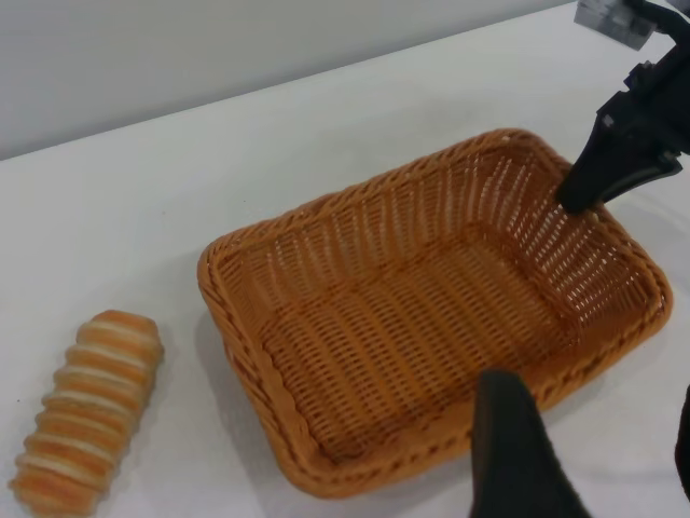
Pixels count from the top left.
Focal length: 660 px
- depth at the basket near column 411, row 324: 53.3 cm
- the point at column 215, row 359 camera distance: 51.0 cm
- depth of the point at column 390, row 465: 37.8 cm
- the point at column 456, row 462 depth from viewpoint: 48.3 cm
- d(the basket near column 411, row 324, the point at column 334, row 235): 9.5 cm
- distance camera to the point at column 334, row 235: 51.4 cm
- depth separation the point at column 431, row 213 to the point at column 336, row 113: 13.7 cm
